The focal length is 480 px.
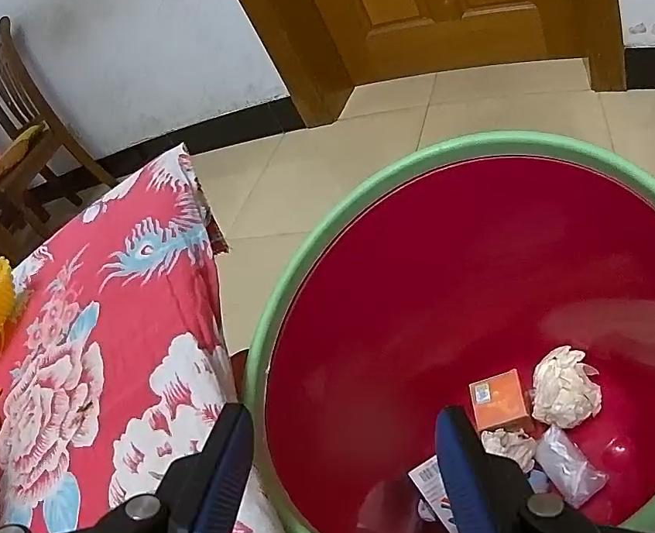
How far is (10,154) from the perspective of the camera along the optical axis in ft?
5.050

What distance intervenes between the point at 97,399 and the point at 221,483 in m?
0.179

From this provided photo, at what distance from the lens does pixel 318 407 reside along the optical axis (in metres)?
0.289

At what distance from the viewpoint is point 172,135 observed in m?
1.729

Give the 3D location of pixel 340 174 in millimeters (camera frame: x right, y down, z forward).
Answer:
(34, -250, 1286)

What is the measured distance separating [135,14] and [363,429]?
5.038 ft

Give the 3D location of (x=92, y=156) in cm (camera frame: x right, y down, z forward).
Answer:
(-106.6, -50.7, 194.1)

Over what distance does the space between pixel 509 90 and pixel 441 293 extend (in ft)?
3.693

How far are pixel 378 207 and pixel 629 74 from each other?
1138 millimetres

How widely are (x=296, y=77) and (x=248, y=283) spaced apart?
66.3cm

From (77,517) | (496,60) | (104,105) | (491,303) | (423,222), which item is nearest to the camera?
(77,517)

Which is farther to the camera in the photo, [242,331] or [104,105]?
[104,105]

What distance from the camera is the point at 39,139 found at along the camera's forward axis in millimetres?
1588

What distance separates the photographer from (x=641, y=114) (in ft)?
3.150

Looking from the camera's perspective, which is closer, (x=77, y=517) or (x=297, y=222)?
(x=77, y=517)

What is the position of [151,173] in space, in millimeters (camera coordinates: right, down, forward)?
(-157, -84, 401)

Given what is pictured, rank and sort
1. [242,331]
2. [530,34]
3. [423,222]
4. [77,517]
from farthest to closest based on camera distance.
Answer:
[530,34] > [242,331] > [423,222] > [77,517]

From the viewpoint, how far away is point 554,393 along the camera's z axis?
0.347m

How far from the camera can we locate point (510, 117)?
1.148 m

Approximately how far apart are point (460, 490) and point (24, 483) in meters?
0.250

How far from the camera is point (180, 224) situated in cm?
31.8

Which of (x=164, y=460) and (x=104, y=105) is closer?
(x=164, y=460)

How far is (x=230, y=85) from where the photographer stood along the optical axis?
149.5 centimetres
